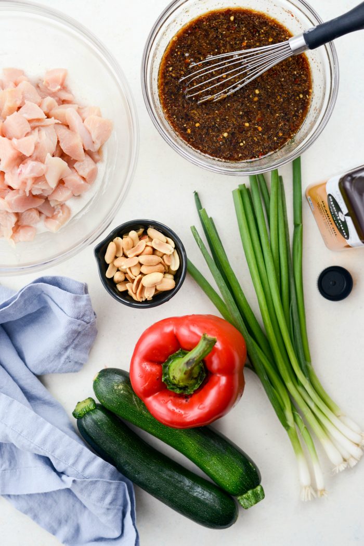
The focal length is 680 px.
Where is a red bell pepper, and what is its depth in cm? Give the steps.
Position in the image: (189, 369)
Edges: (142, 400), (241, 335)
Apparent span = √((241 - 142)² + (400 - 335)²) = 118 px
True span ≈ 9.0 cm
Depth = focal length × true span / apparent span = 680 × 9.0 / 118 = 51.9 cm
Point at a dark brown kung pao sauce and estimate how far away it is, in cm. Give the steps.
Position in the image: (245, 106)
Edges: (189, 23), (277, 149)
Apparent span = √((277 - 189)² + (149 - 23)²) = 154 px
True span ≈ 12.4 cm
Depth = focal length × true span / apparent span = 680 × 12.4 / 154 = 54.8 cm
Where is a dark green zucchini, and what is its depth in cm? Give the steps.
Position in the image: (185, 440)
Edges: (95, 378), (263, 492)
Apparent span = √((263 - 95)² + (492 - 378)²) = 203 px
True span ≈ 16.8 cm
Depth = focal length × true span / apparent span = 680 × 16.8 / 203 = 56.3 cm
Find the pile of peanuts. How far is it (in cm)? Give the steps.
Position in the image: (142, 263)
Edges: (105, 257), (177, 269)
Apparent span = √((177 - 105)² + (269 - 257)²) = 73 px
True span ≈ 5.8 cm
Depth = focal length × true span / apparent span = 680 × 5.8 / 73 = 54.0 cm
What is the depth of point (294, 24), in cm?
55.3
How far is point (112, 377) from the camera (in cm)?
56.2
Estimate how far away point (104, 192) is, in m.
0.564
